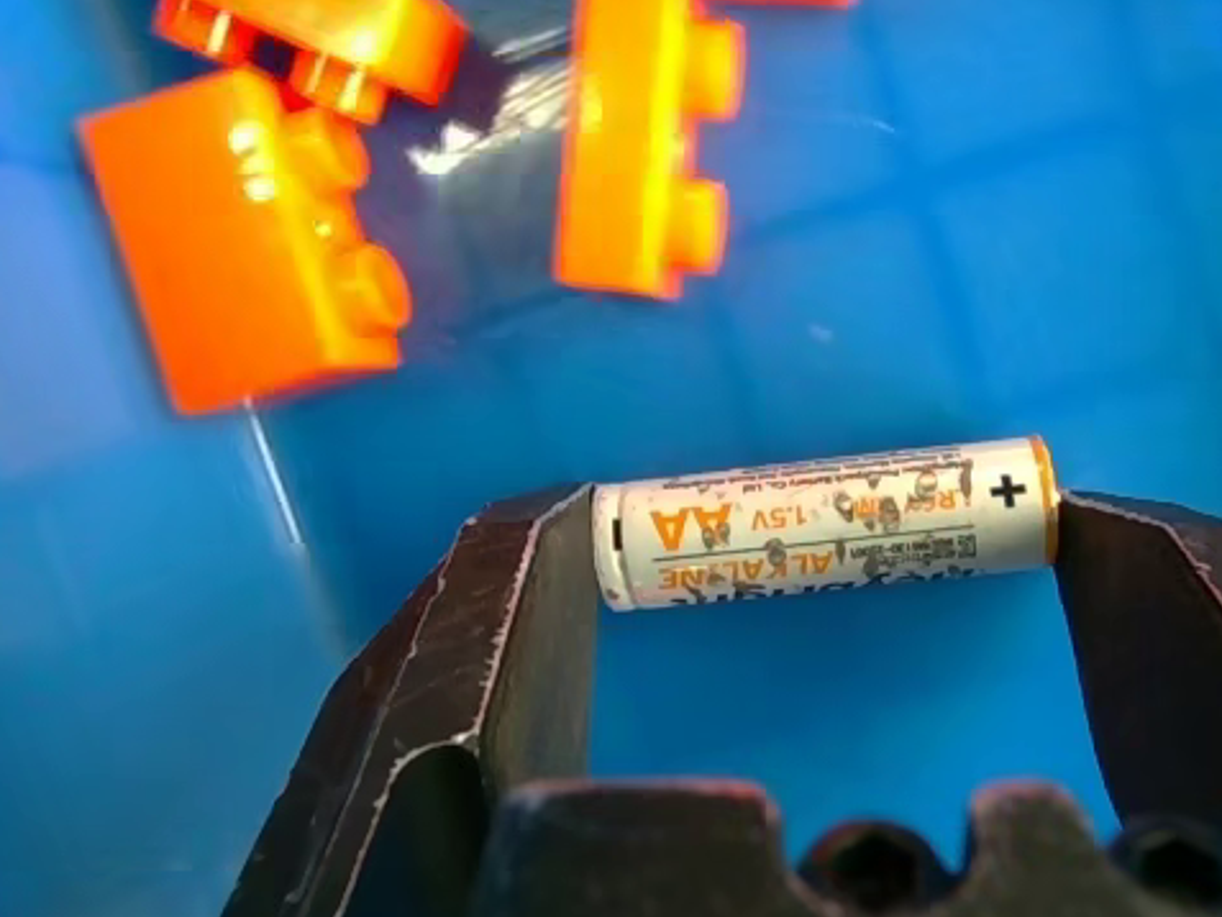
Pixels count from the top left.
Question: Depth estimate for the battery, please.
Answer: The battery sits about 0.103m away.

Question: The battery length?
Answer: I make the battery about 0.049m.

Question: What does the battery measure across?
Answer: Roughly 0.013m.

